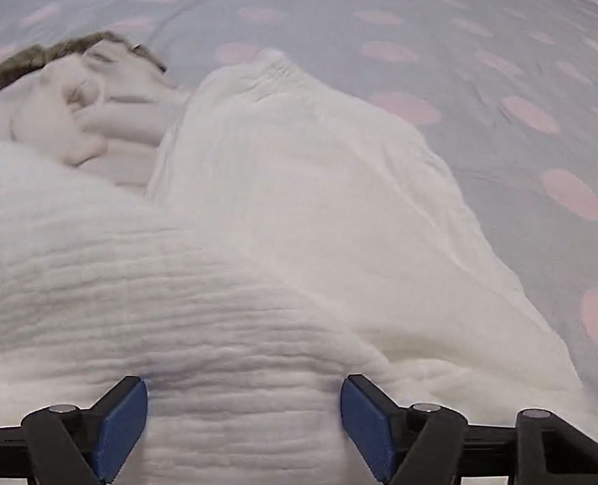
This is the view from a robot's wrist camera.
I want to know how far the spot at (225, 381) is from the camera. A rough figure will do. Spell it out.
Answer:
six inches
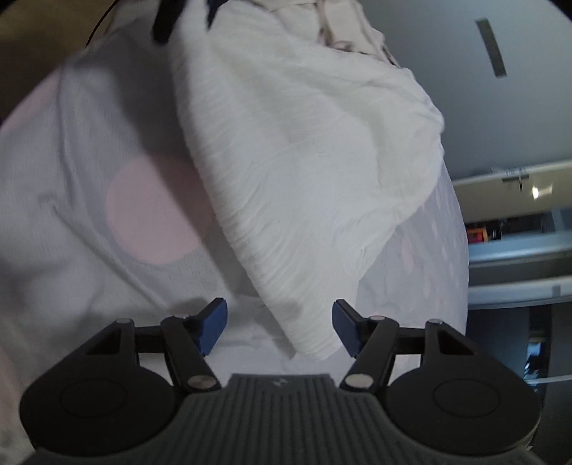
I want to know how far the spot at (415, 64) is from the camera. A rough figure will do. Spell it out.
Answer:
forty-nine inches
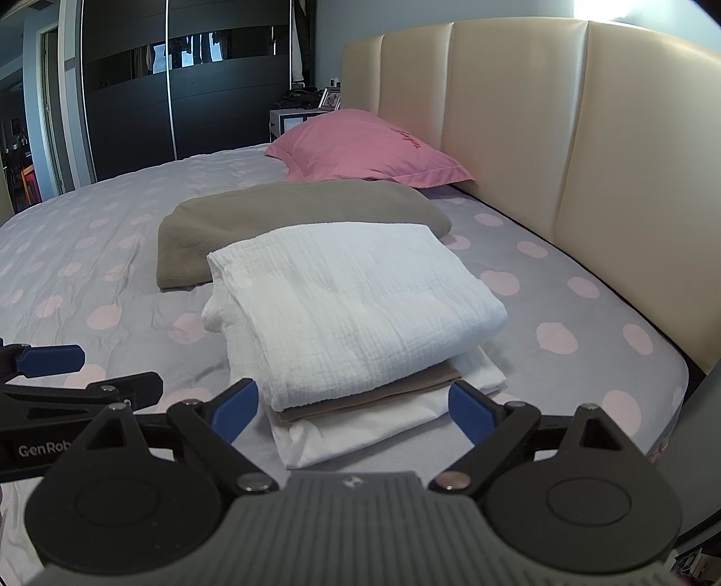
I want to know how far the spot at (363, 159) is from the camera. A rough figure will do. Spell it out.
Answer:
thirty-one inches
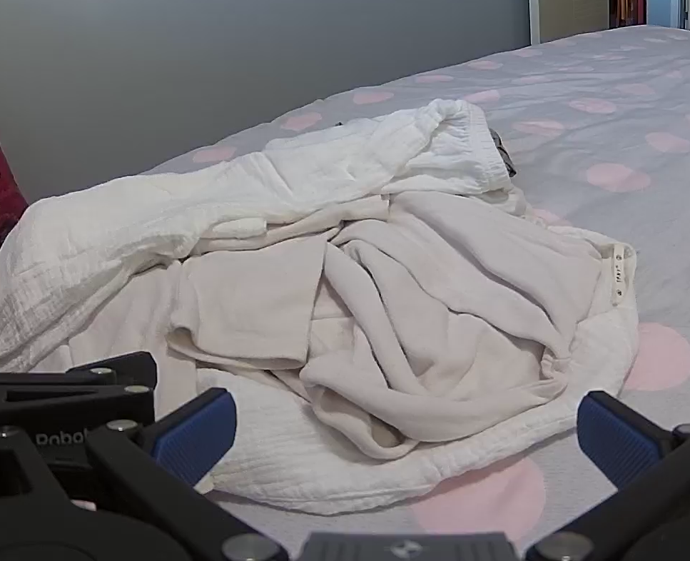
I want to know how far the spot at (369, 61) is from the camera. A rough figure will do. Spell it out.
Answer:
sixty-seven inches
